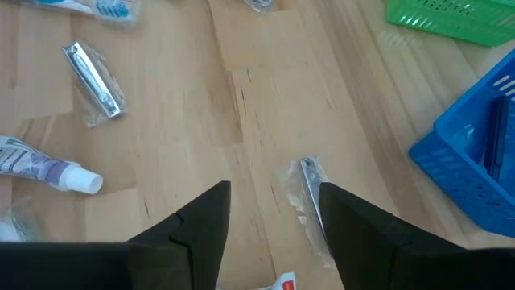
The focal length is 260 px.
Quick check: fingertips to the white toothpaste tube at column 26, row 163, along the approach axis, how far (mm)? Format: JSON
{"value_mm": 71}

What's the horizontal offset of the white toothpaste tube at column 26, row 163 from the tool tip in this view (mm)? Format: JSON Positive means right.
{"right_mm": -174}

